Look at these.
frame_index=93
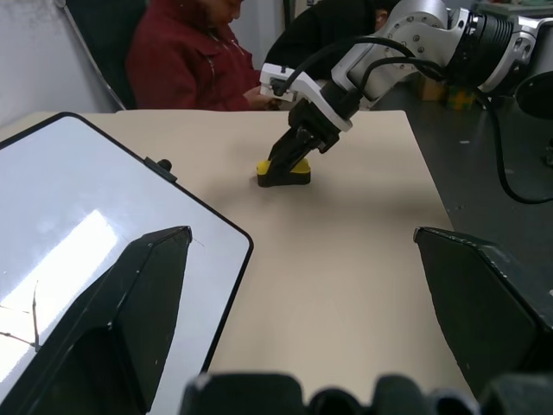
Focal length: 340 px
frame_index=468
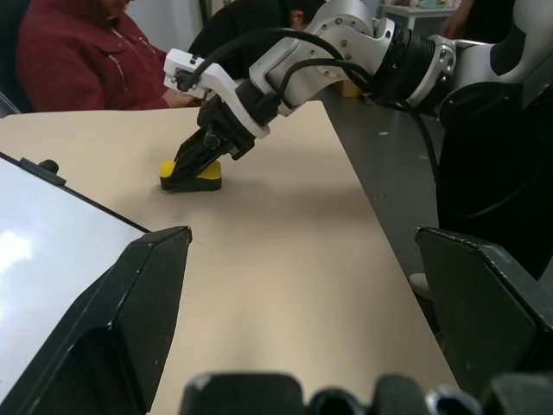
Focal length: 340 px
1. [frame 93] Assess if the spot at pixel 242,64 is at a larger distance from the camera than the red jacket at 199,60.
Yes.
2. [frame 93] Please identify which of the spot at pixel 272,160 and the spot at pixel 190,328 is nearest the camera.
The spot at pixel 190,328.
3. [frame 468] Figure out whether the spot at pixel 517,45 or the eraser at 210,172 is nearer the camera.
The spot at pixel 517,45.
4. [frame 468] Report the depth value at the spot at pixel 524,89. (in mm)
~272 millimetres.
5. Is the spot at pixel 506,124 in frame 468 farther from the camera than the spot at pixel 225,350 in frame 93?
Yes.
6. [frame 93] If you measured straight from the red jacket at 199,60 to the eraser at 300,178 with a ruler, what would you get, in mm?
~660 millimetres.
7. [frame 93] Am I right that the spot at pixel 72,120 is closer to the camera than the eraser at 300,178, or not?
Yes.
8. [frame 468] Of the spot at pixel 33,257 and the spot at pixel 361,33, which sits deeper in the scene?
The spot at pixel 361,33.
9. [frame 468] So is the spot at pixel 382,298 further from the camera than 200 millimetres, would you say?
Yes.
